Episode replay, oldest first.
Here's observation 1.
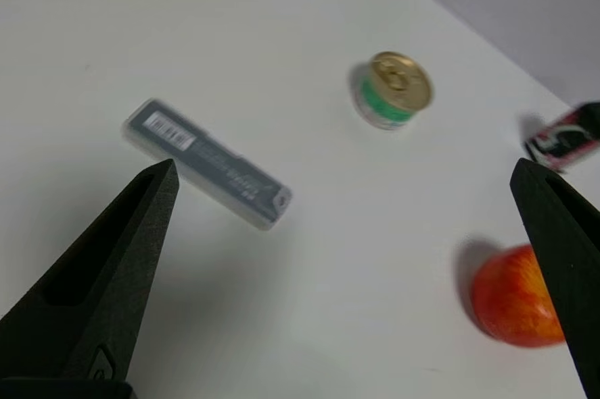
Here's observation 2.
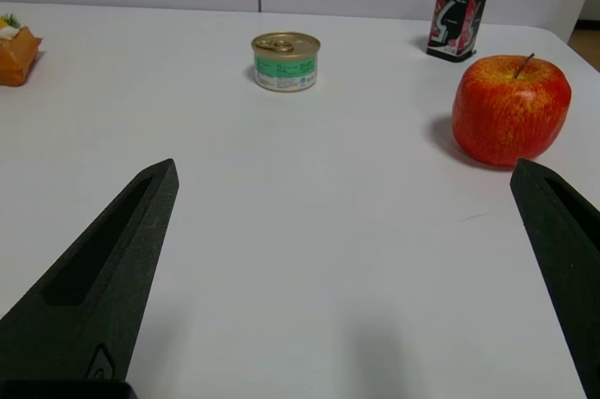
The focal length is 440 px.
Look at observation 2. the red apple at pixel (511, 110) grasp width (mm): 74
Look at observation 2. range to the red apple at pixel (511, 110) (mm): 289
